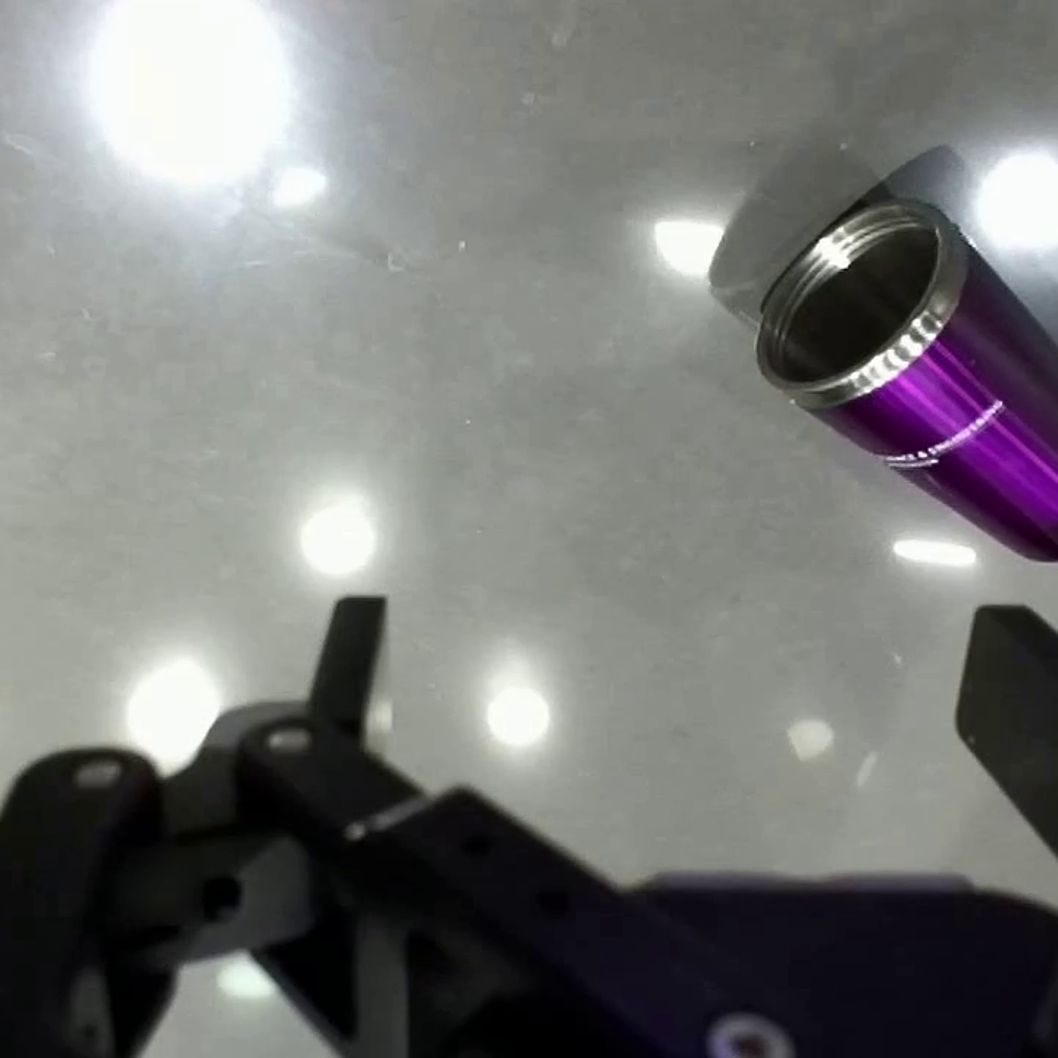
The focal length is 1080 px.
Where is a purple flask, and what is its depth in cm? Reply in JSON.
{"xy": [902, 347], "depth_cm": 36.9}
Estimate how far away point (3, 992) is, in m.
0.080
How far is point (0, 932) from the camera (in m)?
0.086
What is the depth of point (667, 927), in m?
0.079
